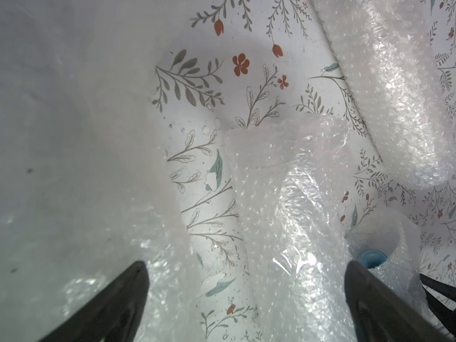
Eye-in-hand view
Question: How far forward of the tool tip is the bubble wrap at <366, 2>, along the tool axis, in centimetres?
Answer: 13.2 centimetres

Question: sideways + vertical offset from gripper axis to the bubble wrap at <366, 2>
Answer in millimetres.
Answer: Right: 92 millimetres, up: 114 millimetres

